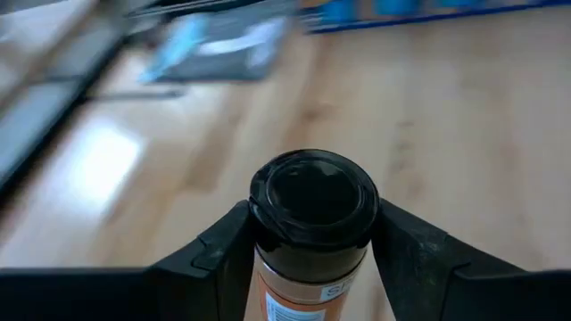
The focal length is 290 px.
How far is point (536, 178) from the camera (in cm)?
21.7
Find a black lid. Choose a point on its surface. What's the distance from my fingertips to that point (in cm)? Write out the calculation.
Where the fingertips would meet: at (314, 213), depth ~ 11.0 cm
Black lid: at (314, 195), depth ~ 9.4 cm
Forward = object depth - fingertip depth = 9.4 - 11.0 = -1.6 cm
Right of the fingertips ~ -0.1 cm
Down from the fingertips ~ -0.8 cm
Straight-line distance = sqrt(forward**2 + right**2 + down**2) = sqrt((-1.6)**2 + (-0.1)**2 + (-0.8)**2) = 1.8 cm
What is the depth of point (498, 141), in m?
0.242
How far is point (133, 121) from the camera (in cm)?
42.3
